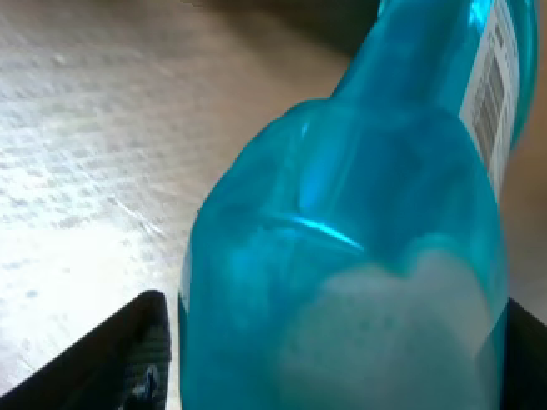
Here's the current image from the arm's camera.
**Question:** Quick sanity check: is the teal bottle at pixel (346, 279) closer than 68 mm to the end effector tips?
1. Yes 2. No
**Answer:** 1

